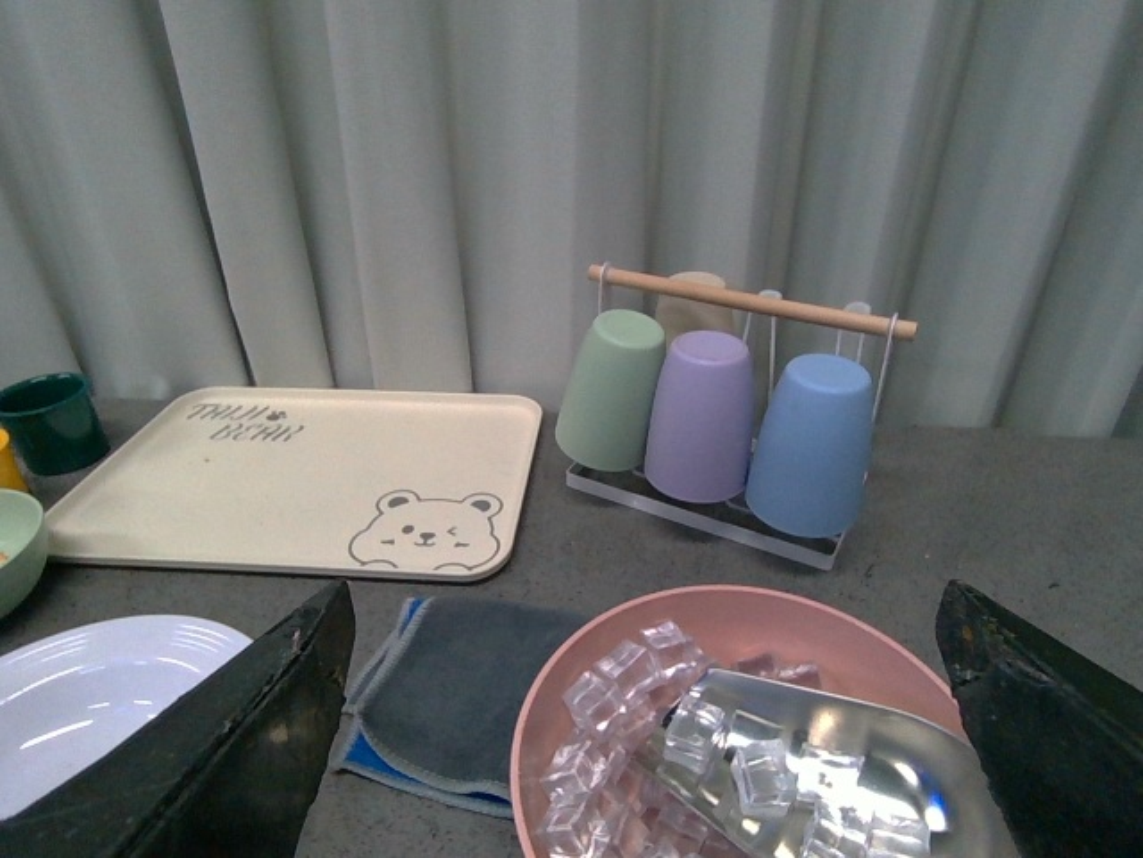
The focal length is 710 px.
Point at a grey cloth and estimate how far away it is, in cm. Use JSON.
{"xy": [438, 696], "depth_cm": 41.6}
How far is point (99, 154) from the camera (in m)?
0.617
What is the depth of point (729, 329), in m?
0.555
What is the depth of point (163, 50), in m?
0.592
